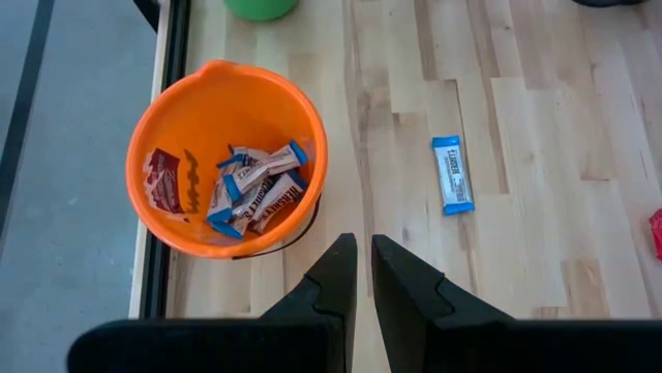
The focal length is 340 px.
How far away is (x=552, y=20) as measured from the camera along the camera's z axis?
1.497 ft

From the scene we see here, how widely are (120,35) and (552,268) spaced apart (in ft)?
5.826

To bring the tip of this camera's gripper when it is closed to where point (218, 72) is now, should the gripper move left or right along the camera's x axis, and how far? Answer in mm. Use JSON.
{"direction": "left", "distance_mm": 111}

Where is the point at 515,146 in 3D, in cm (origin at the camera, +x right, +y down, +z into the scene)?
(22.5, -5.3, 41.3)

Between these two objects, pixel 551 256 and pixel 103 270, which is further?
pixel 103 270

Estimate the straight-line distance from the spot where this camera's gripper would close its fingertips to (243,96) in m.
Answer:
0.261

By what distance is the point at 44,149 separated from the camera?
1.337 metres

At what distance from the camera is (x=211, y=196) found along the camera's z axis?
373 mm

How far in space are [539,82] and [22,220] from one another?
1.706m

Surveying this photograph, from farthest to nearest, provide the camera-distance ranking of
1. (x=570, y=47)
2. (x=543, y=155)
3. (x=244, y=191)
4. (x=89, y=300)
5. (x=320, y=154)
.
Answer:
(x=89, y=300), (x=570, y=47), (x=543, y=155), (x=244, y=191), (x=320, y=154)

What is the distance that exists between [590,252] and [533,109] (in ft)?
0.604

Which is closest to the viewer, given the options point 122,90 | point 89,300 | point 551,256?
point 551,256

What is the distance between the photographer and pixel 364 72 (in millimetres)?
444

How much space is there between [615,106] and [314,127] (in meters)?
0.405

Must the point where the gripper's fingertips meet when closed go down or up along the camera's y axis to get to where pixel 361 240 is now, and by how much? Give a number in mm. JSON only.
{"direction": "down", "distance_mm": 40}

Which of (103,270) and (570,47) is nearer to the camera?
(570,47)

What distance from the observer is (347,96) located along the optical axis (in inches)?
17.17

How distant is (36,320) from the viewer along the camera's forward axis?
118.4 centimetres

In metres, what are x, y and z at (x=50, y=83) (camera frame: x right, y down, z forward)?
(-1.206, -0.451, 1.408)

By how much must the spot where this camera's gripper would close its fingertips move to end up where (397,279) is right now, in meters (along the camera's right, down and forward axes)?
(0.004, 0.001, -0.035)

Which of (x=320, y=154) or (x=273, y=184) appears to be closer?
(x=320, y=154)

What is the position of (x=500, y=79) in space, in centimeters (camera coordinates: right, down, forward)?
(21.8, -14.5, 43.7)

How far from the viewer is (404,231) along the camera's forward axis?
0.392 m

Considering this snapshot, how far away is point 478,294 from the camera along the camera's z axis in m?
0.373

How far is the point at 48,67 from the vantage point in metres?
1.426

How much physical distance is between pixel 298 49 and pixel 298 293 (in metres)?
0.443

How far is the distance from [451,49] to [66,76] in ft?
5.398
